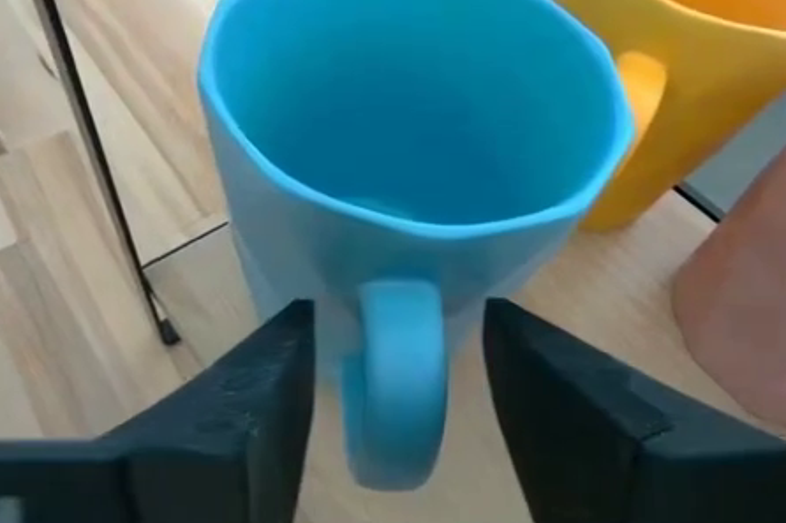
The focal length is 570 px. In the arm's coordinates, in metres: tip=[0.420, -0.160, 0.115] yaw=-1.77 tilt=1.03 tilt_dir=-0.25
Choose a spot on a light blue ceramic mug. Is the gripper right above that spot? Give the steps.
Light blue ceramic mug: pixel (407, 236)
Spot straight below the gripper: (409, 318)
Gap right in the picture ≈ -0.004 m
Gap up in the picture ≈ 0.002 m
Picture right, in the arm's axes = (cos(yaw), sin(yaw)) = (cos(-1.77), sin(-1.77)) = (-0.198, -0.980)
Picture up, in the arm's axes = (-sin(yaw), cos(yaw)) = (0.980, -0.198)
Move = gap right * picture right + gap up * picture up = -0.004 * (-0.198, -0.980) + 0.002 * (0.980, -0.198) = (0.003, 0.004) m
Goal = tip + move = (0.420, -0.160) + (0.003, 0.004) = (0.423, -0.156) m
Length of the move = sqrt(0.003^2 + 0.004^2) = 0.005 m
Lined up (within 0.02 m)? 0.005 < 0.02, so yes
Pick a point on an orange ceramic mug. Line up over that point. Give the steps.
Orange ceramic mug: pixel (709, 23)
Spot straight below the gripper: (409, 318)
Gap right in the picture ≈ 0.075 m
Gap up in the picture ≈ 0.072 m
Picture right, in the arm's axes = (cos(yaw), sin(yaw)) = (cos(-1.77), sin(-1.77)) = (-0.198, -0.980)
Picture up, in the arm's axes = (-sin(yaw), cos(yaw)) = (0.980, -0.198)
Move = gap right * picture right + gap up * picture up = 0.075 * (-0.198, -0.980) + 0.072 * (0.980, -0.198) = (0.056, -0.088) m
Goal = tip + move = (0.420, -0.160) + (0.056, -0.088) = (0.476, -0.248) m
Length of the move = sqrt(0.056^2 + (-0.088)^2) = 0.104 m
Lined up to begin with (within 0.02 m)? 0.104 >= 0.02, so no
